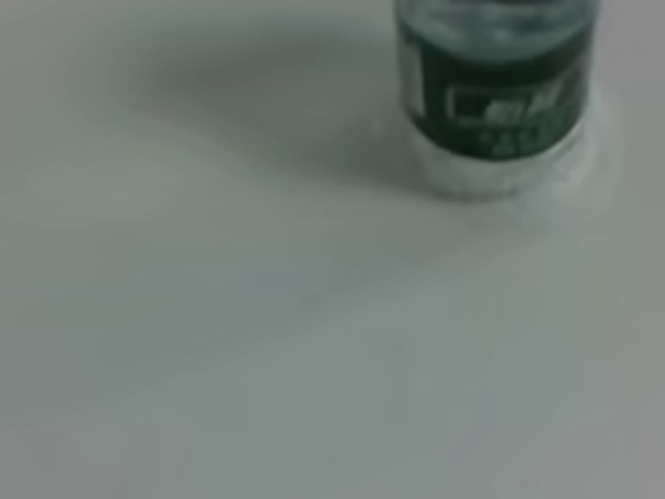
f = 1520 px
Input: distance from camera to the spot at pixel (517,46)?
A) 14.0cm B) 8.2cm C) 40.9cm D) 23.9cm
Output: C
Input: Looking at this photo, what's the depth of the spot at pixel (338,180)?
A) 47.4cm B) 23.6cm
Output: A
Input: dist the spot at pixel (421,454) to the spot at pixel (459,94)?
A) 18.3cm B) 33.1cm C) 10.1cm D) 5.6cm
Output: C
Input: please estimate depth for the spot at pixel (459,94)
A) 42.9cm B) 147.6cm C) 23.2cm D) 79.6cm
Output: A
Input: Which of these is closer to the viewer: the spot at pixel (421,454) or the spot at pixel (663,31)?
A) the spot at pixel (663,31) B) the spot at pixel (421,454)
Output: B
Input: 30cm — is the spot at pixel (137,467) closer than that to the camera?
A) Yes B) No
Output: B
